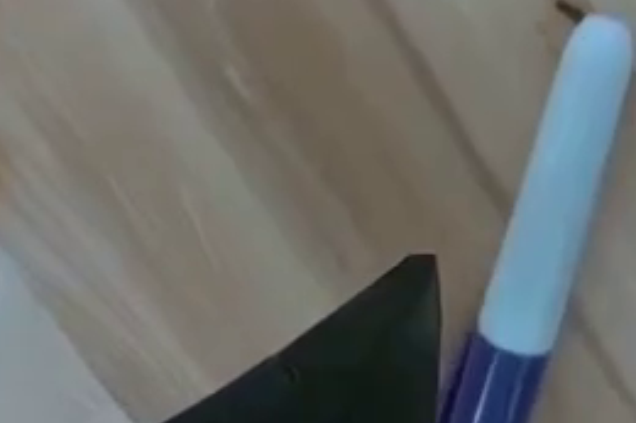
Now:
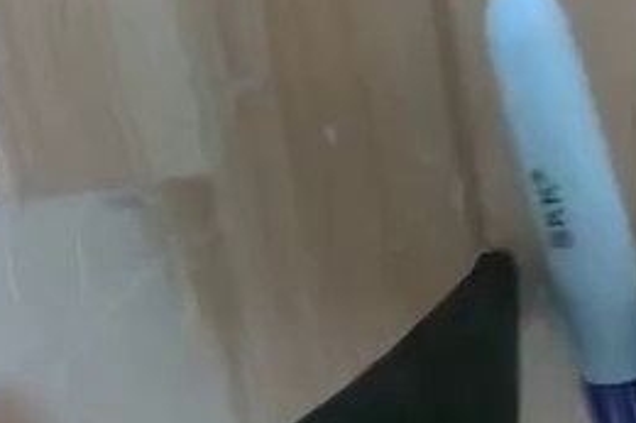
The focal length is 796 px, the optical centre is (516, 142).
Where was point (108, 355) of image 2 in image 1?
out of view
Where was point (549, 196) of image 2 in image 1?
moved
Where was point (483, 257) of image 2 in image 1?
on the gripper
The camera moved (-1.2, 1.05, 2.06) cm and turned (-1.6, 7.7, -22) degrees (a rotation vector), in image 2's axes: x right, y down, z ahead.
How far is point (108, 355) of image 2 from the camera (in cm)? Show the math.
Same point in image 1: out of view, so can't triangulate
Depth ≈ 10.5 cm
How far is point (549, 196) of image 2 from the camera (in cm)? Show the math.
Same point in image 1: it moved, so can't triangulate
Depth ≈ 9.6 cm
